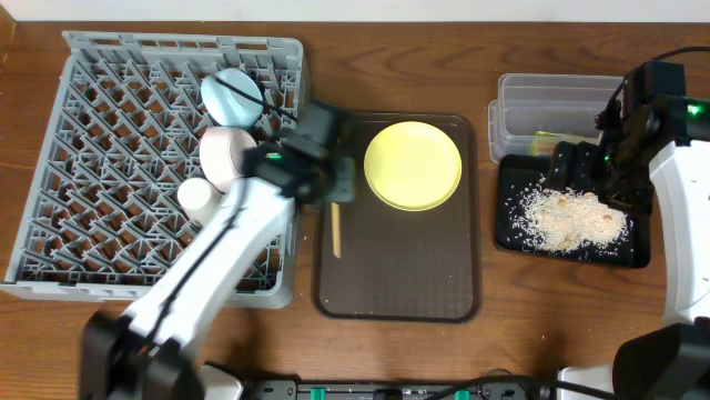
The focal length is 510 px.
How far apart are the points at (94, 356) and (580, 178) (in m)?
0.59
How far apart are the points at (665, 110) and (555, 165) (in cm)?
19.8
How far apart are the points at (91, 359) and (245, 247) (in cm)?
15.7
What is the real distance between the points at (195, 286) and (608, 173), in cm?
49.7
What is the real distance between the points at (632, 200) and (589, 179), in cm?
6.1
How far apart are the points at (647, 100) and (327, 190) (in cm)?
39.2
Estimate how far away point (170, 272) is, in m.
0.45
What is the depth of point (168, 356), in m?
0.40
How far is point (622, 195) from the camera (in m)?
0.66
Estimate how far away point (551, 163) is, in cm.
69.0
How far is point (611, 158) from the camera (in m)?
0.61
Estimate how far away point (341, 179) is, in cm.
70.3
